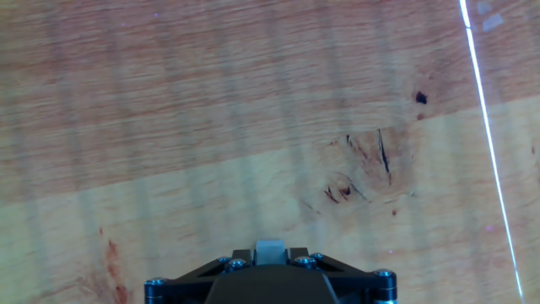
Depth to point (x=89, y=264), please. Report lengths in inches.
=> 11.2 in
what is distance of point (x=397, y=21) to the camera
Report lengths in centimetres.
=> 29.2 cm
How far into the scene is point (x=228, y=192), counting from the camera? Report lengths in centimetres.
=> 28.8 cm
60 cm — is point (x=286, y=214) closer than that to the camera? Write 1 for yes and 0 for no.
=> 1
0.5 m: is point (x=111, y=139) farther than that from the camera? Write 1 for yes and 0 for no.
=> 0
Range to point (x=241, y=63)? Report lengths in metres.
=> 0.289 m
